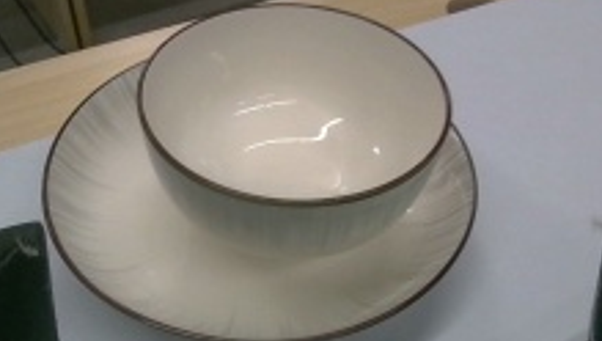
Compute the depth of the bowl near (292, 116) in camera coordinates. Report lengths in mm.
About 273 millimeters.

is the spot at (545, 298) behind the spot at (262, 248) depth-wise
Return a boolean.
true

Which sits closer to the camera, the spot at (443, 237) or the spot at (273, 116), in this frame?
The closer one is the spot at (443, 237).

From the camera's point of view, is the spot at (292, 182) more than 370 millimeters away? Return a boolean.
false

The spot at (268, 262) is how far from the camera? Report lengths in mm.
Somewhere near 246 millimeters.

